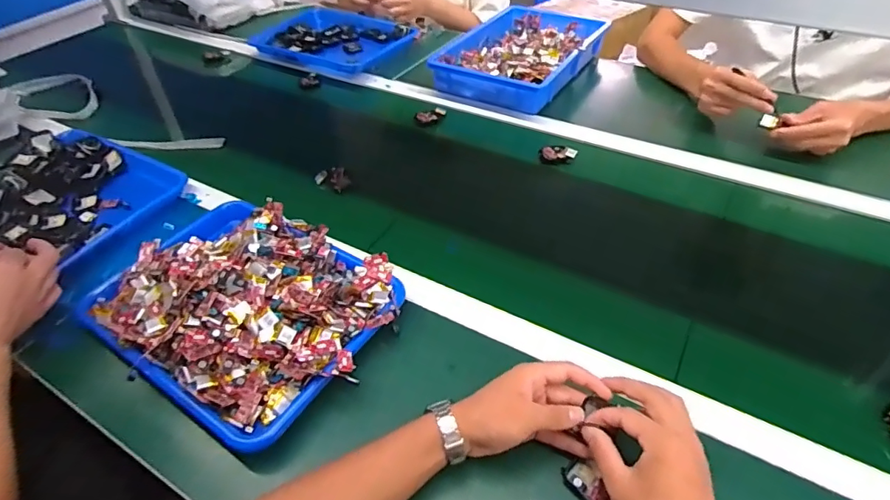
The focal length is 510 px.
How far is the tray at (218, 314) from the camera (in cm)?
60.0
